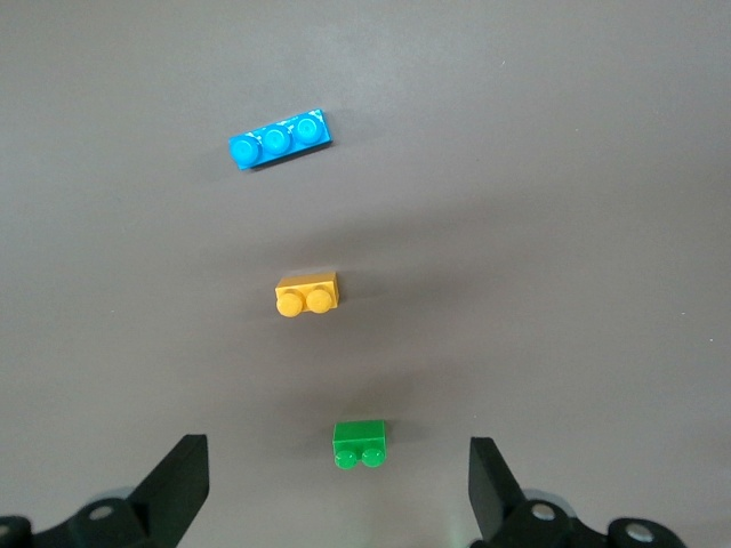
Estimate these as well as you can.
- In camera-relative terms, what left/right, up/down and forward/back movement carries the blue three-stud brick seen at (303, 131) to the position of the green two-stud brick seen at (359, 440)?
- Right 5.0 cm, down 33.2 cm, forward 11.8 cm
- Which direction on screen, down or up, brings the blue three-stud brick seen at (303, 131) to the yellow block seen at (313, 291)?
- Down
- Is the green two-stud brick seen at (359, 440) too wide for the robot's fingers, which open to 3 cm? (Y/N)
- Y
- I need to know whether the blue three-stud brick seen at (303, 131) is too wide for fingers that open to 6 cm. Is it? (Y/N)
- N
